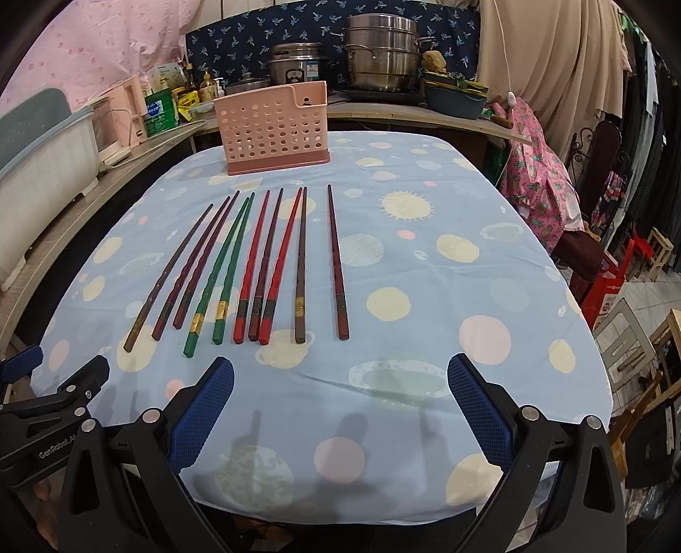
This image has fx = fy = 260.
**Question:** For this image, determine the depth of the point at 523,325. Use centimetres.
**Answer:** About 19.1 cm from the camera.

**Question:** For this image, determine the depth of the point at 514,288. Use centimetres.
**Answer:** About 22.0 cm from the camera.

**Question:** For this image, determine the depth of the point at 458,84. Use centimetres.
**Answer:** About 58.6 cm from the camera.

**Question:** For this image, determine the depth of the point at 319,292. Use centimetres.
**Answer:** About 22.5 cm from the camera.

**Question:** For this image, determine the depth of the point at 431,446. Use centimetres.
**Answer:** About 13.6 cm from the camera.

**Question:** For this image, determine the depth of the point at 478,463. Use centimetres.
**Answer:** About 12.3 cm from the camera.

